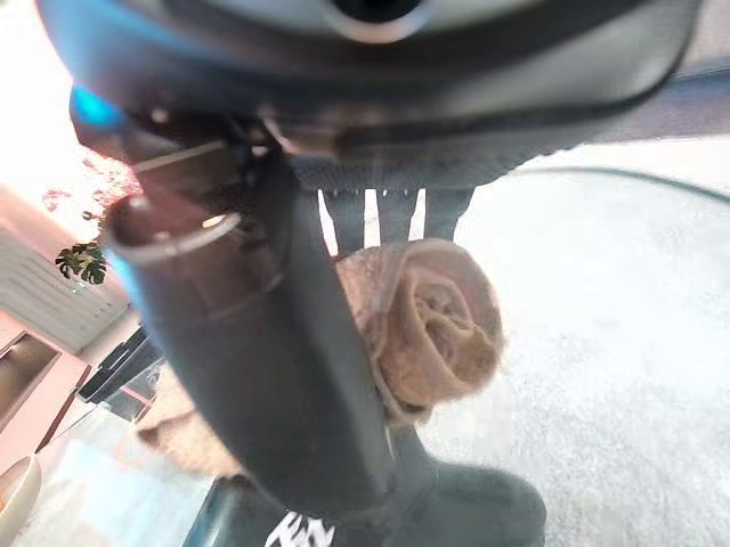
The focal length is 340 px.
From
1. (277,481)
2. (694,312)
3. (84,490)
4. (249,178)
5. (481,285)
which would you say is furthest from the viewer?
(694,312)

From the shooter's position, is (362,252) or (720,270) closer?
(362,252)

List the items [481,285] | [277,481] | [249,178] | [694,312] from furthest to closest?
[694,312] → [481,285] → [277,481] → [249,178]

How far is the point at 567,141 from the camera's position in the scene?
6.4cm

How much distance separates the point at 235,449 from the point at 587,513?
437 mm

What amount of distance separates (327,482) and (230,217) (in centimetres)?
7.0

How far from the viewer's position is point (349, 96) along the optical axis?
2.07 inches

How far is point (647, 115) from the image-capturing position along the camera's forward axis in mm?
804

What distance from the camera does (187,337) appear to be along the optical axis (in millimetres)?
60

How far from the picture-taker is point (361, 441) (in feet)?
0.283

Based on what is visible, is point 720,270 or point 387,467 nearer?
point 387,467

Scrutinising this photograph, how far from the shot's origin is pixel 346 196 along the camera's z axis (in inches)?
3.52

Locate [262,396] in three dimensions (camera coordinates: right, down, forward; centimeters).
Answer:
(-2.0, 2.3, 7.1)

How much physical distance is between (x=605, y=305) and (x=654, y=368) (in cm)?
12.5

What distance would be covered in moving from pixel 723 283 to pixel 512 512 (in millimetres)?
412

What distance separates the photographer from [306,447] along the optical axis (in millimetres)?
81

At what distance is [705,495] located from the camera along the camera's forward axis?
0.318 m

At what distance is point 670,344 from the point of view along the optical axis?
433mm

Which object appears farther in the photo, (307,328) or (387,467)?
(387,467)

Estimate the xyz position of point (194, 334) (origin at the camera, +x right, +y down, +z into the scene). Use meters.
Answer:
(-0.029, 0.009, 0.060)

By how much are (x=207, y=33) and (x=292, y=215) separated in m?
0.028

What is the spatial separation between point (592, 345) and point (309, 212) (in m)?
0.550

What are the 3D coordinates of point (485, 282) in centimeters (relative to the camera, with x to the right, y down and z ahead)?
(3.8, -0.1, 10.8)
